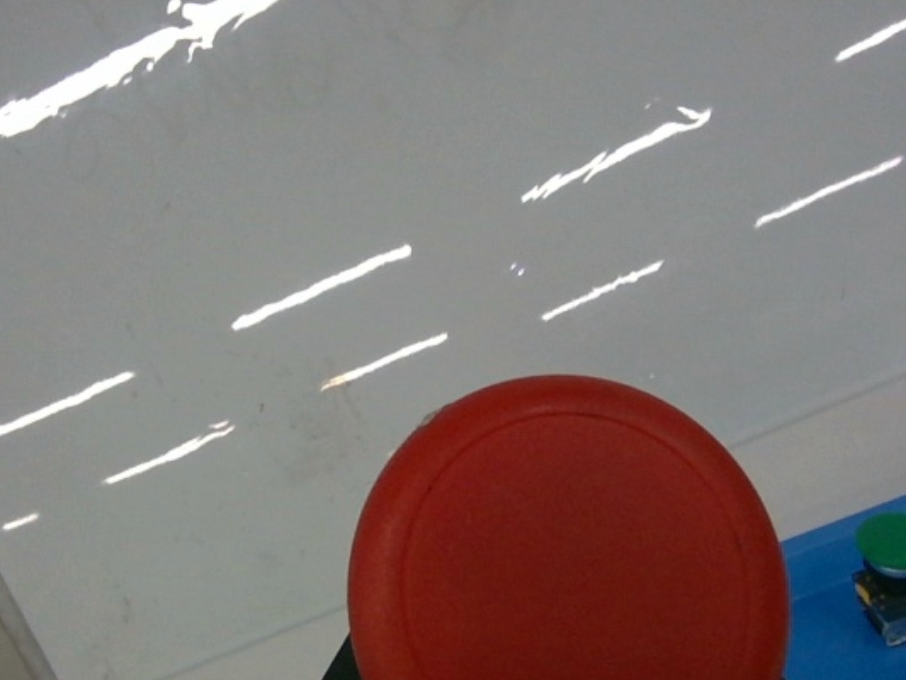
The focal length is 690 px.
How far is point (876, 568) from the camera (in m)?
0.361
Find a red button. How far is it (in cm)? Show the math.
Position in the image: (570, 590)
Edges: (349, 584), (787, 584)
Size in the image = 787 - 349 = 438 px
True size ≈ 3.9 cm
Depth = focal length × true size / size in the image = 690 × 3.9 / 438 = 6.1 cm
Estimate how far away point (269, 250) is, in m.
0.569
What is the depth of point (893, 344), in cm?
56.9
